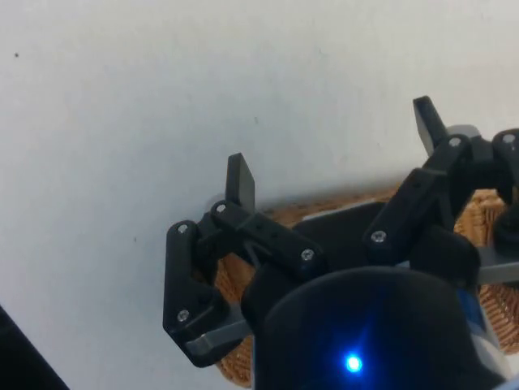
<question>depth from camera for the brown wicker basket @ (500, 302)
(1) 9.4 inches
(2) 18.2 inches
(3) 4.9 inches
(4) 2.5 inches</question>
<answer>2</answer>
